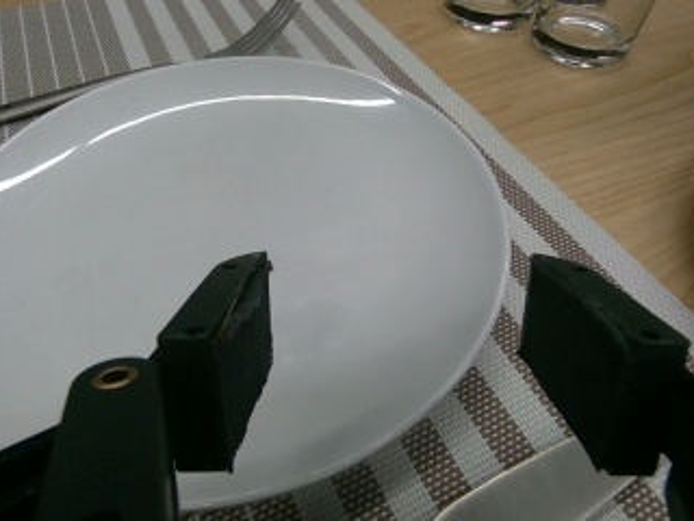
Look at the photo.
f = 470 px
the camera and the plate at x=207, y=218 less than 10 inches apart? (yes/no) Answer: yes
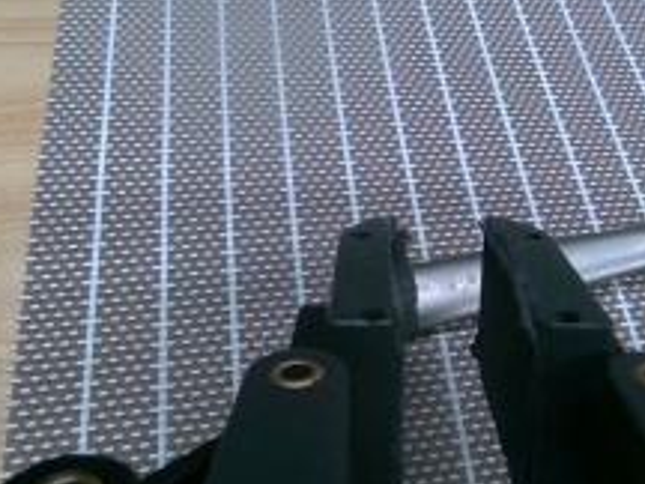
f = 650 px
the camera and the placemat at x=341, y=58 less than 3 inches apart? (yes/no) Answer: no
